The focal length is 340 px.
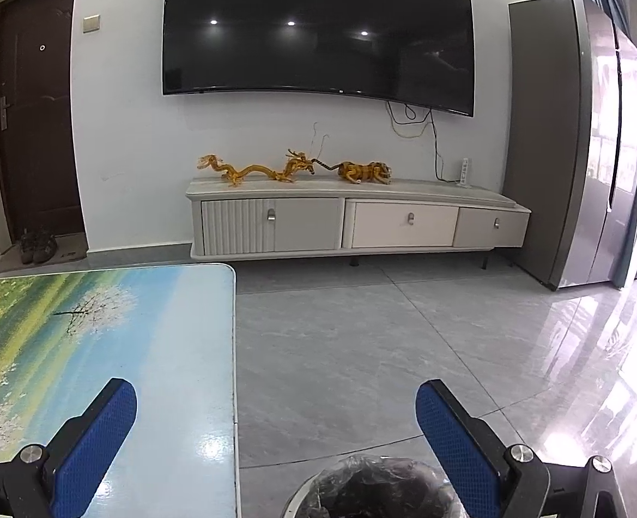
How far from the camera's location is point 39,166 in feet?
5.405

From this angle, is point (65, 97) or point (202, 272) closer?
point (202, 272)

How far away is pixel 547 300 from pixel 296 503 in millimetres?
1720

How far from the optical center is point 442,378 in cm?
95.5

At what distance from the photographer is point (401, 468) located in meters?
0.374

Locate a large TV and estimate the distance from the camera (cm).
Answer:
(315, 17), 123.1 cm

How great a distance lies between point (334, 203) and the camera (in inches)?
54.21

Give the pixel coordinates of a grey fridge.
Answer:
(571, 142)

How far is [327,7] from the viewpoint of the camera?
1.220 m

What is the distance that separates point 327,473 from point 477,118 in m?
1.972

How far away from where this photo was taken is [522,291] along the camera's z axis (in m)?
1.557

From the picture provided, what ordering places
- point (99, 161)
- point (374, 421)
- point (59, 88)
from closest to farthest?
point (374, 421)
point (99, 161)
point (59, 88)

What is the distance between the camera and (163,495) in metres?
0.171

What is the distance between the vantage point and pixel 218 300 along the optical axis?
1.349 feet

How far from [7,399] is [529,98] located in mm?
2384

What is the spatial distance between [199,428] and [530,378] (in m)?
1.146

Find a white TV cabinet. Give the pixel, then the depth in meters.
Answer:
(353, 224), 1.447 meters

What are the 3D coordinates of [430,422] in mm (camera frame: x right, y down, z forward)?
(38, 52, 96)

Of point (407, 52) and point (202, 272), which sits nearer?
point (202, 272)

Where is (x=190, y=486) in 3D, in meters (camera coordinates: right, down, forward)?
(-0.086, 0.159, 0.182)
